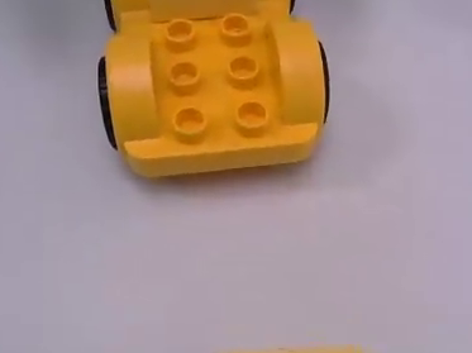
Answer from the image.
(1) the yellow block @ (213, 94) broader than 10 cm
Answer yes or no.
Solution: no
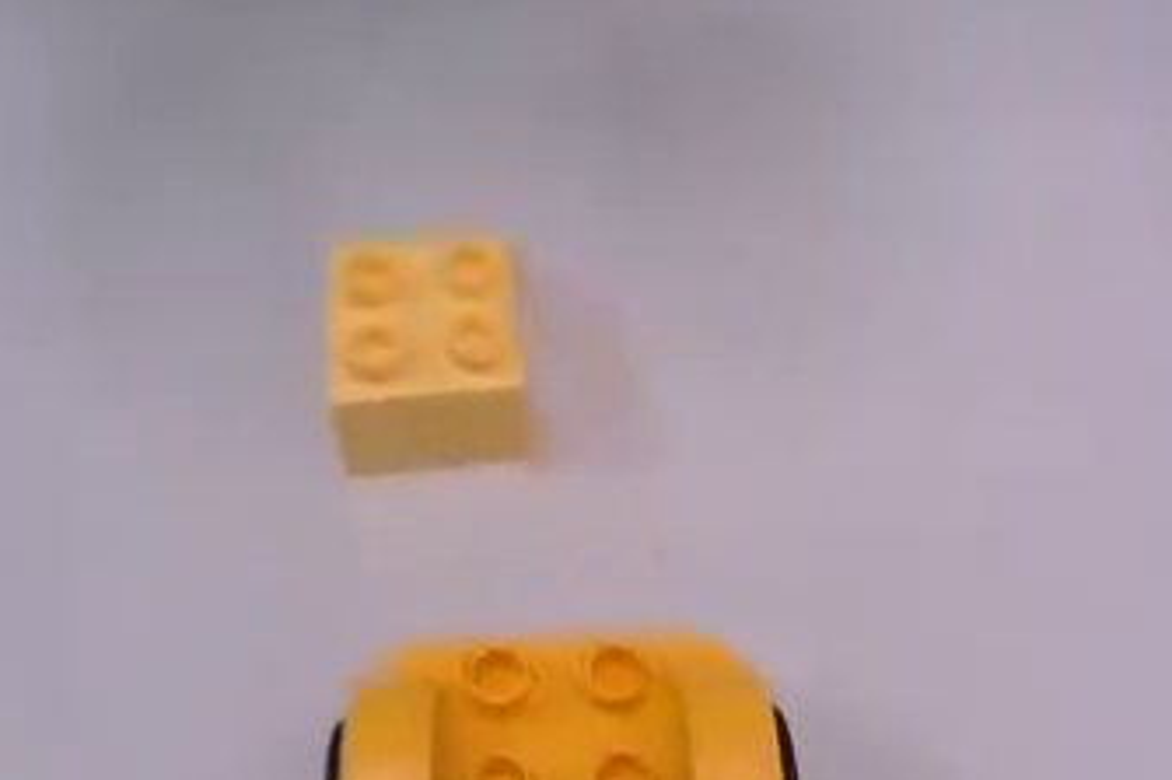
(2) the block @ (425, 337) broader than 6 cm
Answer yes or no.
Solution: no
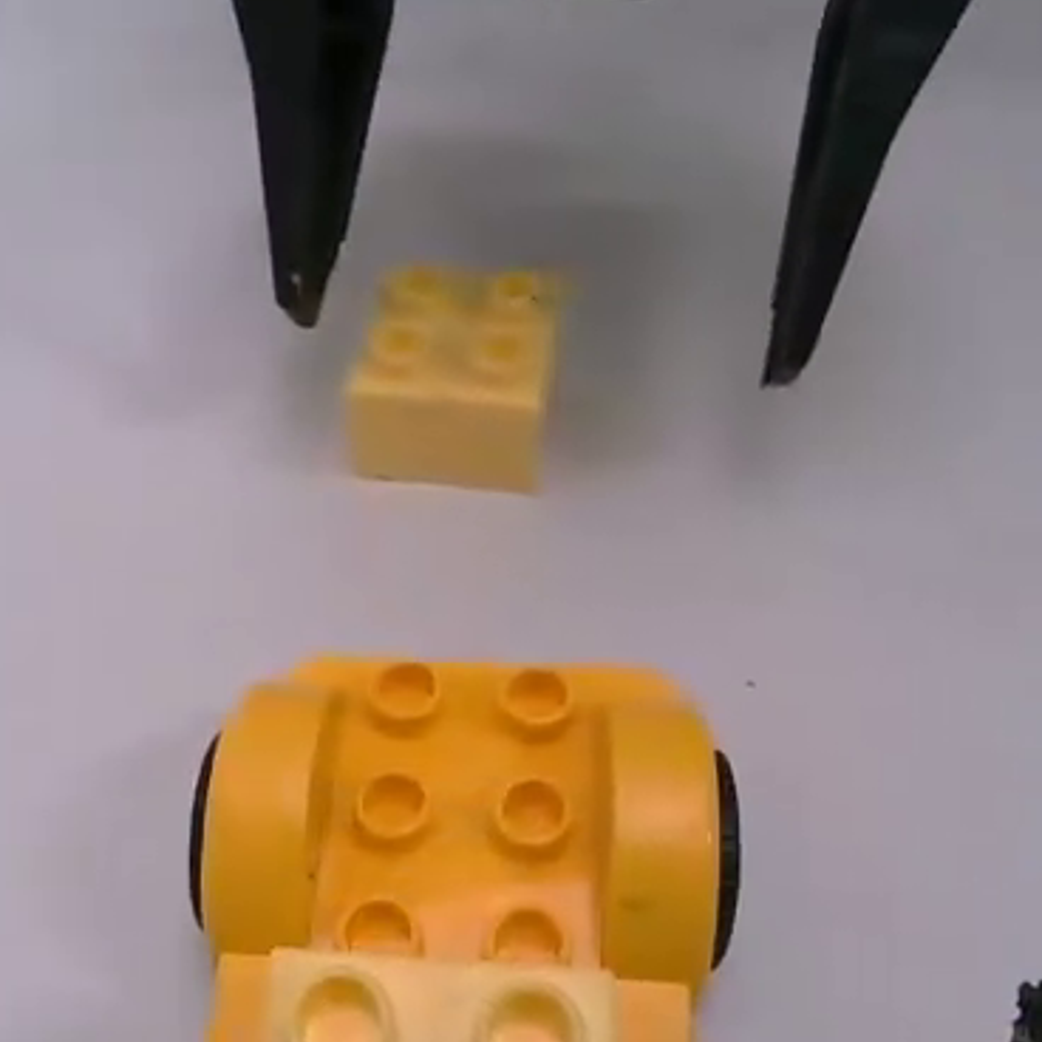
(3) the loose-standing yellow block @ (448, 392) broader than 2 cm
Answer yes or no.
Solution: yes
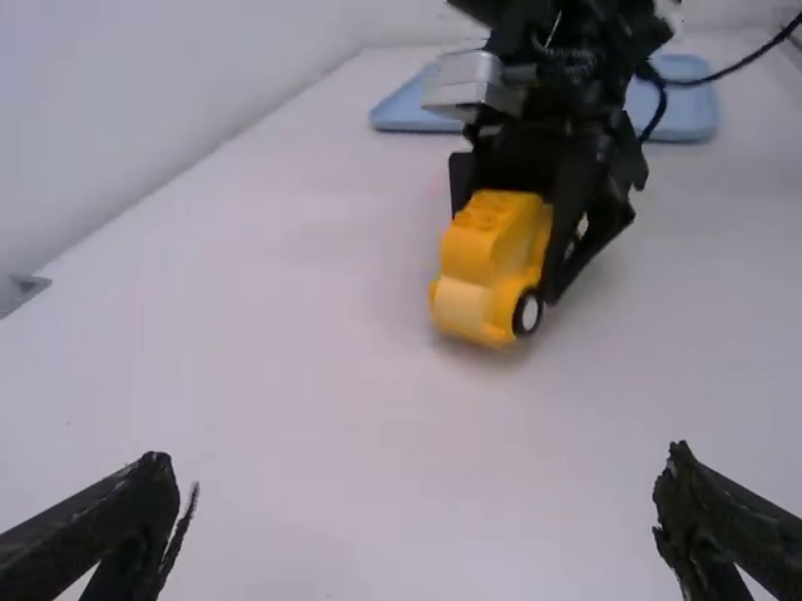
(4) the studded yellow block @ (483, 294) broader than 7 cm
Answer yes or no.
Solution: no
